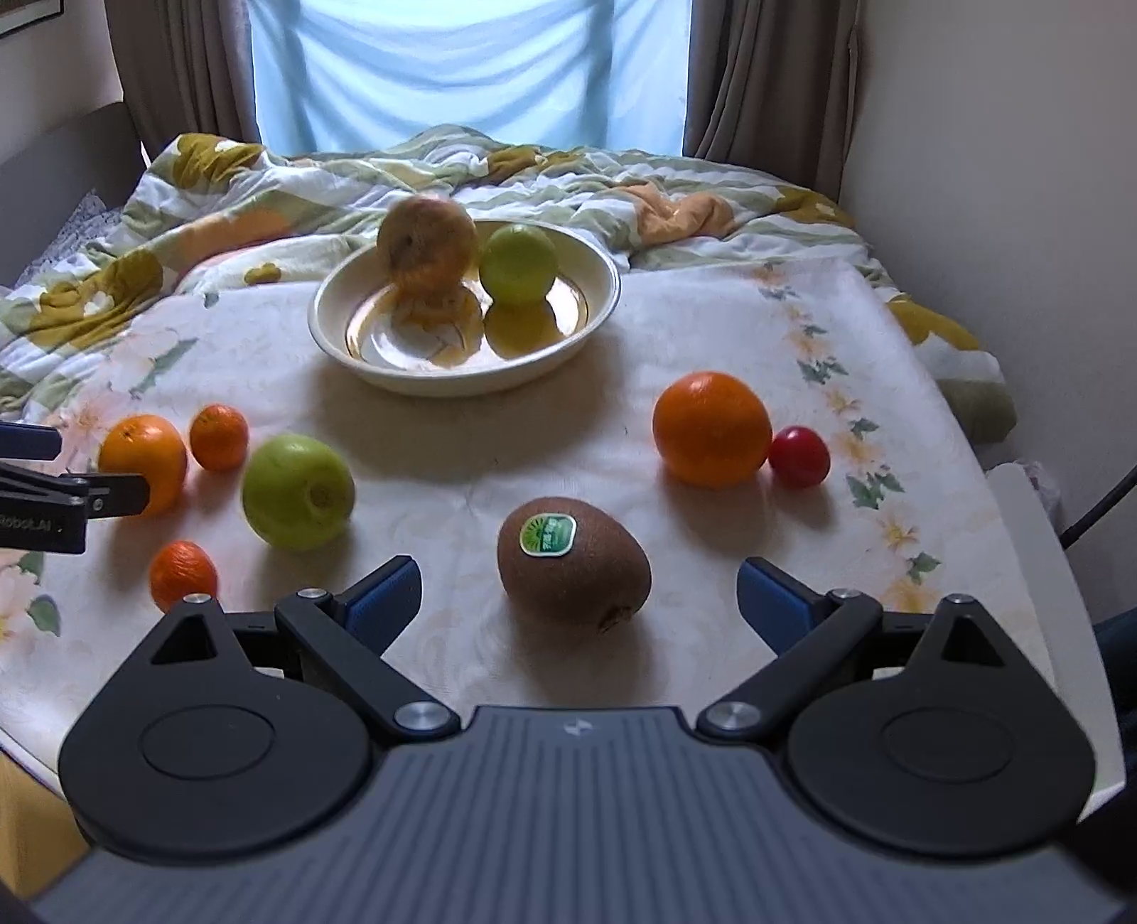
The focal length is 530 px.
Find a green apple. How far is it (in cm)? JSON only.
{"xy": [298, 489], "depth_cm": 19.2}
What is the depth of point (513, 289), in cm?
32.0
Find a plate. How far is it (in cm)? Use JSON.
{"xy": [467, 347], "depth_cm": 31.1}
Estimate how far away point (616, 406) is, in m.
0.286
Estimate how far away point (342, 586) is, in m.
0.204
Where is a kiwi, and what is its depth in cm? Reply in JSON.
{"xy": [570, 566], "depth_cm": 17.5}
